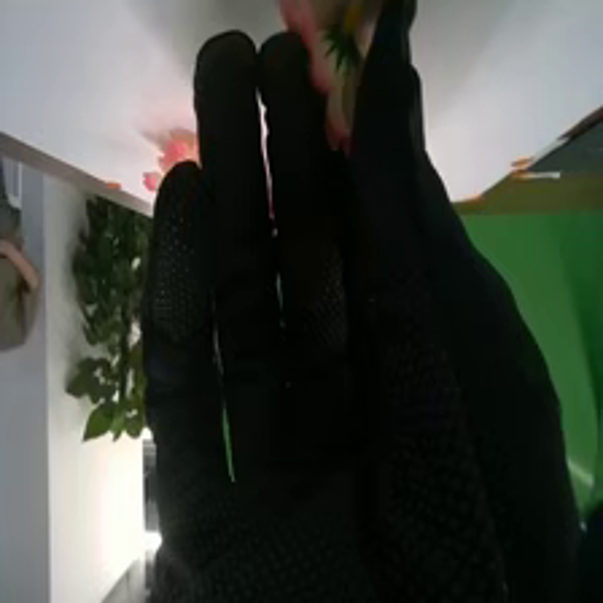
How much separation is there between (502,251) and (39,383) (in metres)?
2.915

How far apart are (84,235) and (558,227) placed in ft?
10.154

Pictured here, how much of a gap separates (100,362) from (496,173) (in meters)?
2.965

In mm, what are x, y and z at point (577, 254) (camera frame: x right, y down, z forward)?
(991, -92, 1095)

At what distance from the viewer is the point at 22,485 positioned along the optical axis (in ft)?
7.208

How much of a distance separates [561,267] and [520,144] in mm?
1212

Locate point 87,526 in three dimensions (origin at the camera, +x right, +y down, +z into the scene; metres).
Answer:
(-1.843, 1.085, 2.560)

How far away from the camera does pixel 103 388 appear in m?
2.549

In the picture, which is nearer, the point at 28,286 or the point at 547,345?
the point at 547,345

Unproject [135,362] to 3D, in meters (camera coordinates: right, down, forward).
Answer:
(-1.488, 0.312, 2.672)

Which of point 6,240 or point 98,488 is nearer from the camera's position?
point 6,240

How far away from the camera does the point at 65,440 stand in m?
2.343

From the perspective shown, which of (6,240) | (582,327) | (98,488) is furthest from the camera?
(98,488)

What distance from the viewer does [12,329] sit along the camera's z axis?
2.055 m

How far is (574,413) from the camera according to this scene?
3.609 feet

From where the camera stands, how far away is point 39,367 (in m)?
2.201

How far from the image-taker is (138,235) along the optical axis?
253.0 centimetres

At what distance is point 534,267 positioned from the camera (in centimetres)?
111.3

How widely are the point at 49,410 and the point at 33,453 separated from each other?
200 mm

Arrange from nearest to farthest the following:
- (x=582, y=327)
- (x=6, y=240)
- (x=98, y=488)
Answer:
(x=582, y=327) → (x=6, y=240) → (x=98, y=488)

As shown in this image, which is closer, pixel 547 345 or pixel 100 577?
pixel 547 345

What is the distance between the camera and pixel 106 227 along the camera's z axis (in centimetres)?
242.1

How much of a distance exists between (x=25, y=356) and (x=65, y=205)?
0.686 m
